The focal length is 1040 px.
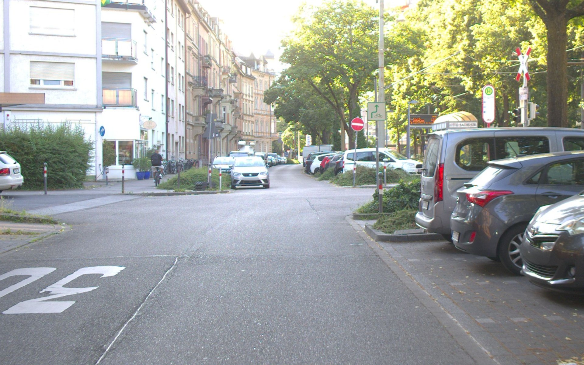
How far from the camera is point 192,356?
8.08 metres

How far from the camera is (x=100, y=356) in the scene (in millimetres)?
8049

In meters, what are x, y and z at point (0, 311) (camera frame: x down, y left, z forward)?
(1.32, 2.88, 10.36)

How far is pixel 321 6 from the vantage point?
2704 inches

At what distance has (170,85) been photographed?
249ft

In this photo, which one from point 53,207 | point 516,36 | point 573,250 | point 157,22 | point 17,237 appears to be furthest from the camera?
point 157,22

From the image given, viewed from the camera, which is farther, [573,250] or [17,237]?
[17,237]

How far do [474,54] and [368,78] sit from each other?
28.3 feet

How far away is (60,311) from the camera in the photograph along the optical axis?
1038 centimetres

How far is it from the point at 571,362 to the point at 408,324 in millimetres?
2020

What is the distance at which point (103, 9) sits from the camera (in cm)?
5792

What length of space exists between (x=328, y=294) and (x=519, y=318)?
2.43m

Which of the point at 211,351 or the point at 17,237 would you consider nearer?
the point at 211,351

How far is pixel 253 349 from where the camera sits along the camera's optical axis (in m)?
8.36

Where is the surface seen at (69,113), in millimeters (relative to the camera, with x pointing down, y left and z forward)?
(-3555, 12011, 56869)

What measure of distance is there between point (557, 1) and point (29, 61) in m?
40.9

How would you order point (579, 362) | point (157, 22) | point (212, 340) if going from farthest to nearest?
point (157, 22) > point (212, 340) > point (579, 362)

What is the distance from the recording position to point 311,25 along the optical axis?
232 ft

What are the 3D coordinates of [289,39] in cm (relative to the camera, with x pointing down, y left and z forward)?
(-924, 4, 6968)

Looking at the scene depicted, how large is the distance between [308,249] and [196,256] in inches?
78.9

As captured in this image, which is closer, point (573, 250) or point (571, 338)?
point (571, 338)

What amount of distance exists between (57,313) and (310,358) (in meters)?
3.31

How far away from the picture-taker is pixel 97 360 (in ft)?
26.1
